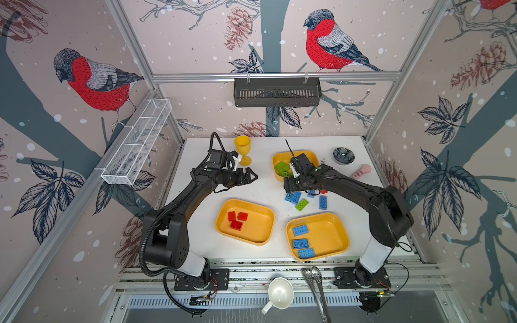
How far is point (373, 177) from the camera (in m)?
1.07
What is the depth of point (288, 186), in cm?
83.9
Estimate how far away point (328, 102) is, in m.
1.11
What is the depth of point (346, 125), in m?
1.24
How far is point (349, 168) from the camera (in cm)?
108.9
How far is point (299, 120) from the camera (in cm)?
121.0
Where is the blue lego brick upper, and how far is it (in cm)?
(304, 243), 81.4 cm
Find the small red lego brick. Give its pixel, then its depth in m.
(231, 215), 0.910 m
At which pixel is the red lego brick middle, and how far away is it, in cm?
(242, 216), 90.2 cm
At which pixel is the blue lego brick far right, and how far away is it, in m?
(322, 199), 0.946 m
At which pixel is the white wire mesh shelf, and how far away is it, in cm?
(152, 119), 90.9 cm
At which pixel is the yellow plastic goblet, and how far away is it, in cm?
(243, 142), 103.5 cm
